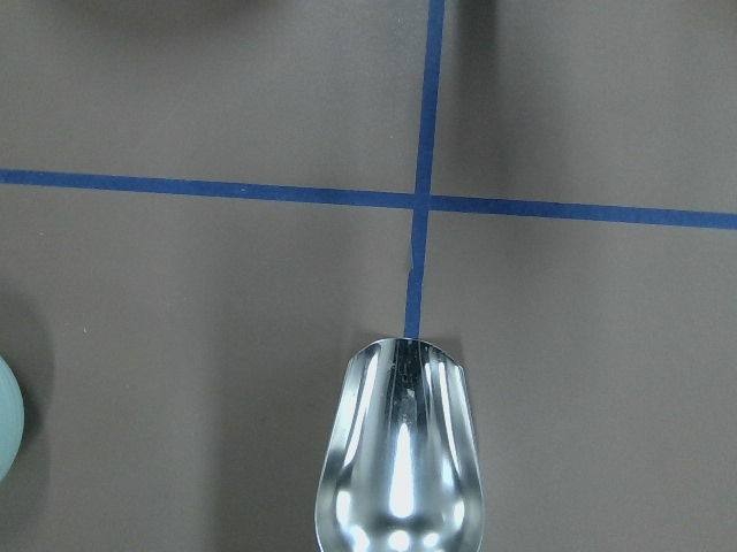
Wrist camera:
Q1. distance from camera to point column 387, row 508?
A1. approximately 31.2 centimeters

Q2. Depth of point column 358, row 346 from the viewer?
A2. approximately 34.9 centimeters

Q3. What is the depth value of point column 568, row 458?
A3. approximately 34.0 centimeters

Q4. So how far away from us is point column 278, row 388 in this picture?
A4. approximately 35.2 centimeters

Q5. How far is point column 52, row 185 from point column 278, row 388?
A5. approximately 20.8 centimeters

Q6. depth of point column 52, row 185
A6. approximately 36.3 centimeters

Q7. depth from camera for point column 175, row 143
A7. approximately 35.8 centimeters

